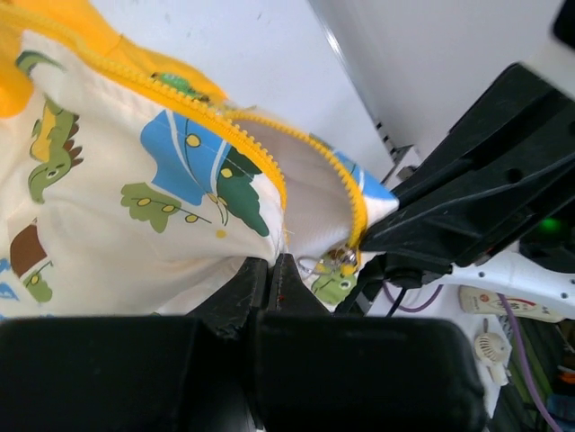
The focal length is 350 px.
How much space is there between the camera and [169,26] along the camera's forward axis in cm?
41.6

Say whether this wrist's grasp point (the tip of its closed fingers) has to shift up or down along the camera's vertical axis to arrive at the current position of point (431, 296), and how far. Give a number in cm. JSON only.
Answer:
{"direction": "down", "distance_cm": 13.5}

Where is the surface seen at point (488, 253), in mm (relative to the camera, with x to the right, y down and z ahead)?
(123, 21, 214)

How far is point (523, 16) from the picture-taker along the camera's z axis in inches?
19.51

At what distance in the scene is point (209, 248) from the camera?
0.480 feet

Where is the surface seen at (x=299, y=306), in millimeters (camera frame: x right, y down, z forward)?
(3, 22, 88)

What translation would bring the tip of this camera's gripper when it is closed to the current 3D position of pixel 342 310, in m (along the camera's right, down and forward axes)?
(0.090, 0.122, 0.386)

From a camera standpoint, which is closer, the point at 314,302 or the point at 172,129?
the point at 314,302

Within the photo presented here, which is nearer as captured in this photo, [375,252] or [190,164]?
[190,164]

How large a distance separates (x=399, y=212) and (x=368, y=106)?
55.0cm

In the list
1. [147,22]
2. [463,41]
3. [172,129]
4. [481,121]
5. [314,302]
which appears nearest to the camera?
[314,302]

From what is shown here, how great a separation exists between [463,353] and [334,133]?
572mm

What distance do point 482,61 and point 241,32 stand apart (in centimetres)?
38.3

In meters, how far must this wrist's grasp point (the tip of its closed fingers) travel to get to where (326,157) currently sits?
0.056

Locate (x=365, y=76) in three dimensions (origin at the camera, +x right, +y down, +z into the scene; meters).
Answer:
(0.148, -0.272, 0.669)

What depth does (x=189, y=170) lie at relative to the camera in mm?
138

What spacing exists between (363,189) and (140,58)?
317mm

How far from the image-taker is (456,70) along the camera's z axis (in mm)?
589

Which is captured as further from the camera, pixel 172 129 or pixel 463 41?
pixel 463 41

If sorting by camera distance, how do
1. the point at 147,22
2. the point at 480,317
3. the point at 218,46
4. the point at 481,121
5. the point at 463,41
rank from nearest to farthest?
the point at 481,121 → the point at 147,22 → the point at 218,46 → the point at 463,41 → the point at 480,317

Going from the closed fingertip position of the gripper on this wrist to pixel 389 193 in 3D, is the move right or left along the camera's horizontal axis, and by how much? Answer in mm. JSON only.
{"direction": "right", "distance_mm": 56}

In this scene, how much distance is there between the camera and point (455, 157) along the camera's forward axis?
18.0cm

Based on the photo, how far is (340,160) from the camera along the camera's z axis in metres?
0.170

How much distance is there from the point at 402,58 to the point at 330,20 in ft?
0.481

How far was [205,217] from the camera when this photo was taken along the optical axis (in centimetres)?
14.4

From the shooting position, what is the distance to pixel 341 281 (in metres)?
0.191

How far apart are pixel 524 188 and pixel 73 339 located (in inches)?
8.22
